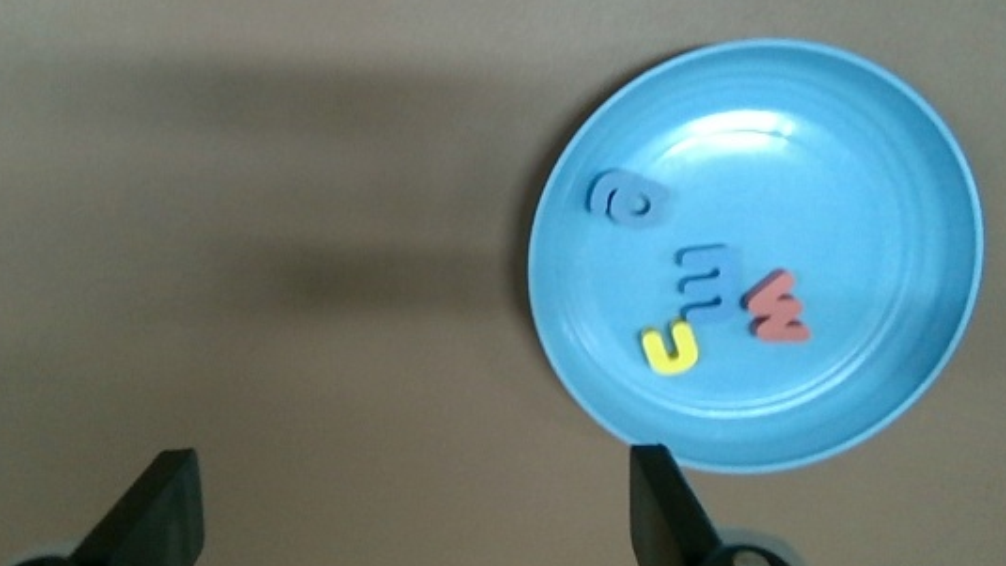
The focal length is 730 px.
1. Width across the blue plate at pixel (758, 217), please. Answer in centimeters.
19cm
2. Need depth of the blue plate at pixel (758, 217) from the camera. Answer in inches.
13in
